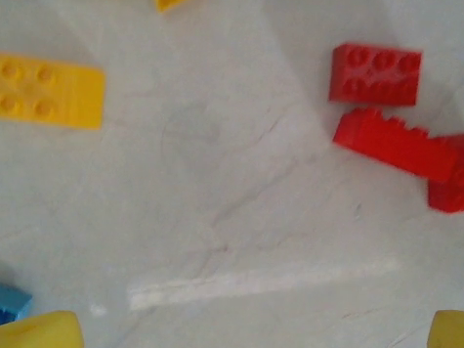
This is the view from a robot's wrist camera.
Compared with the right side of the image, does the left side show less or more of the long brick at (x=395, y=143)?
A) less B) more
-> A
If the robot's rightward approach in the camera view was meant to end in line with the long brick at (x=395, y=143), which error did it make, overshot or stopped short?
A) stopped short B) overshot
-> A
